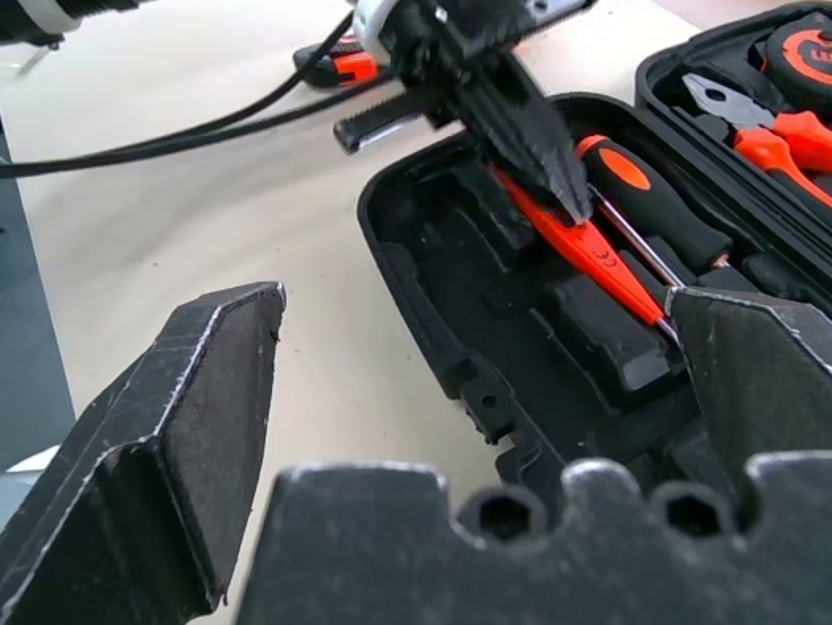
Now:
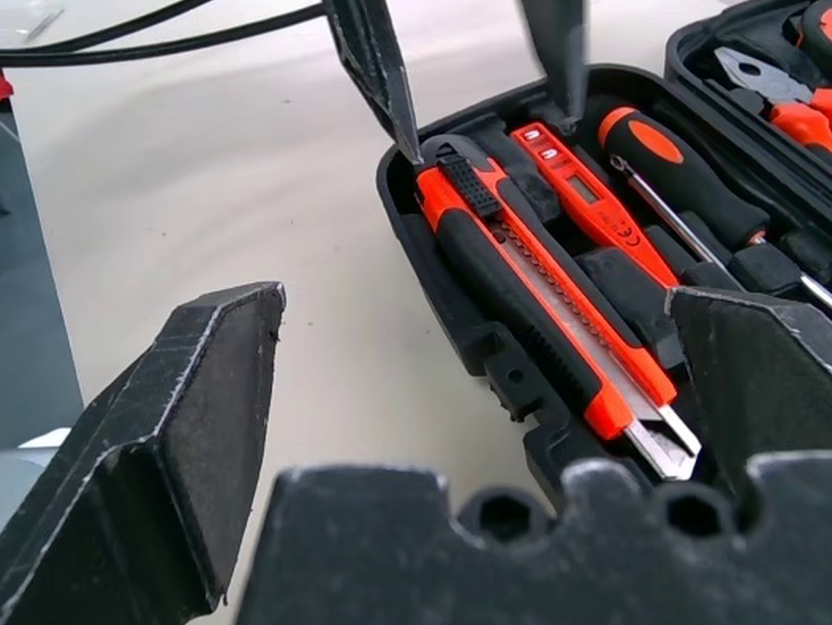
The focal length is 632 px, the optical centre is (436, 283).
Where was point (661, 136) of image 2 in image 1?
[630, 163]
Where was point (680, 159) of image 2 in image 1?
[648, 185]
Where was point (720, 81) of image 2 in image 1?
[687, 108]
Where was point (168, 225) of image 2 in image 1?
[158, 255]
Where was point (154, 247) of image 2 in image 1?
[145, 278]
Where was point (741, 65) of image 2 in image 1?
[707, 91]
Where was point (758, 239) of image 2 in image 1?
[721, 262]
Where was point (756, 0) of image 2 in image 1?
[723, 27]
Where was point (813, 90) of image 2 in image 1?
[775, 116]
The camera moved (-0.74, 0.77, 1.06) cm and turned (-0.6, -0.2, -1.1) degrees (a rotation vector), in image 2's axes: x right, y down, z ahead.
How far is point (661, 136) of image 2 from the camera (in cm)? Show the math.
Same point in image 1: (630, 163)
Lens distortion: small
Without the rotation = (630, 163) rotated by (0.6, 0.2, 1.1) degrees = (635, 160)
Parallax in x = 635 - 661 = -26 px
Pixels from centre = 635 - 436 = 199 px
Depth = (focal length × move right - pixels from centre × move ahead) / parallax = (632 × (-0.74) - 199 × 1.06) / (-26) = (-467.68 - 210.94) / (-26) = -678.62 / (-26) = 26.1 cm
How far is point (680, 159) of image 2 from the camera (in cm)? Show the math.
Same point in image 1: (648, 185)
Lens distortion: small
Without the rotation = (648, 185) rotated by (0.6, 0.2, 1.1) degrees = (653, 182)
Parallax in x = 653 - 680 = -27 px
Pixels from centre = 653 - 436 = 217 px
Depth = (focal length × move right - pixels from centre × move ahead) / parallax = (632 × (-0.74) - 217 × 1.06) / (-27) = (-467.68 - 230.02) / (-27) = -697.7 / (-27) = 25.8 cm
